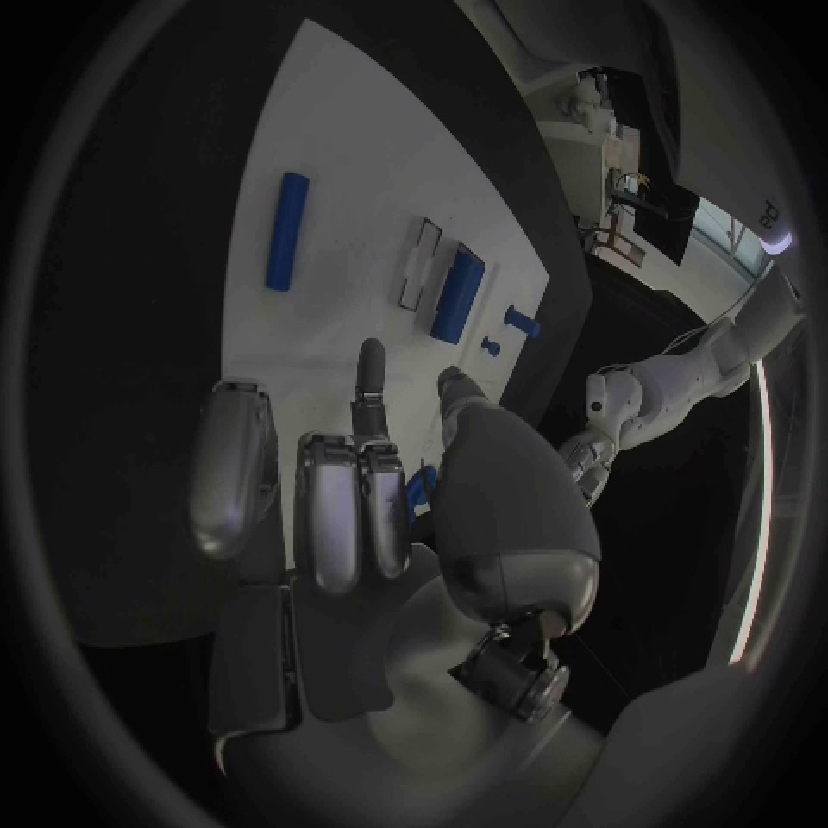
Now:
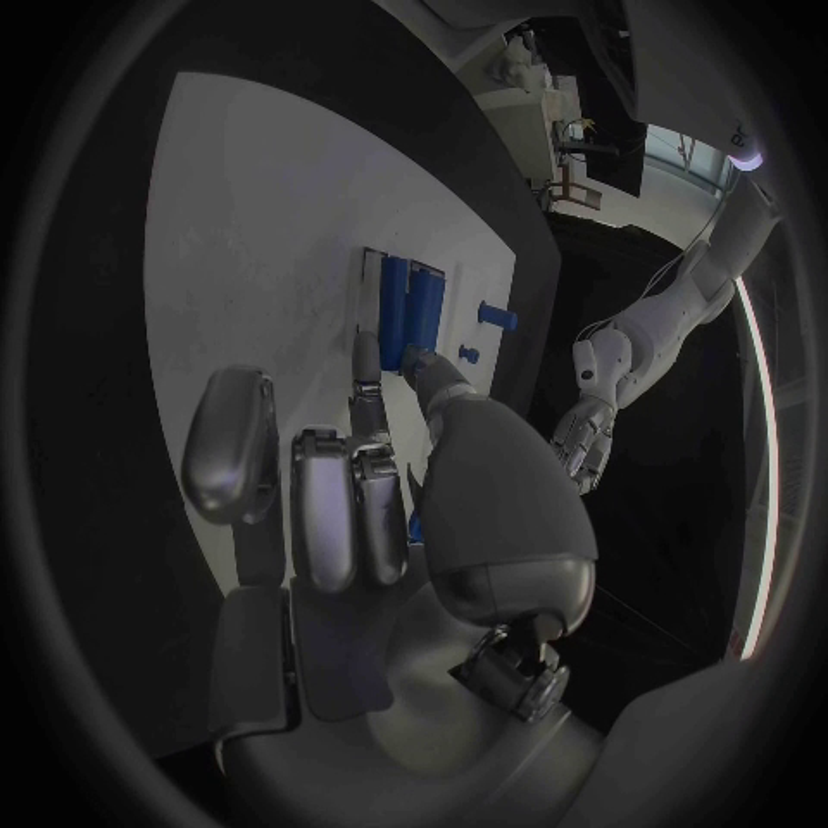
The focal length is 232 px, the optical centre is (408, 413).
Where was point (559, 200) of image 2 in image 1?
[603, 247]
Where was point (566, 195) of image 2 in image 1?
[611, 244]
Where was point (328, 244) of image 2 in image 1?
[396, 205]
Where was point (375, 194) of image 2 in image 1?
[440, 179]
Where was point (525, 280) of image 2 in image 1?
[554, 304]
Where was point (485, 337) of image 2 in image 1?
[509, 337]
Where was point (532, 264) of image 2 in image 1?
[563, 292]
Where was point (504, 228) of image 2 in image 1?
[543, 248]
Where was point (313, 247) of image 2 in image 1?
[383, 203]
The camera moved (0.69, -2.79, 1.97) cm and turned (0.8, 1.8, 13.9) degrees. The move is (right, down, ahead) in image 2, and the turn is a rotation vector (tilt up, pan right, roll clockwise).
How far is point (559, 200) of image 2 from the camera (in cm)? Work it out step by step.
In image 1: (603, 247)
Lens distortion: too large to triangulate
Estimated depth ≈ 194.2 cm
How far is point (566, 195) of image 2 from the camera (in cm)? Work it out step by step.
In image 1: (611, 244)
Lens distortion: too large to triangulate
Estimated depth ≈ 179.1 cm
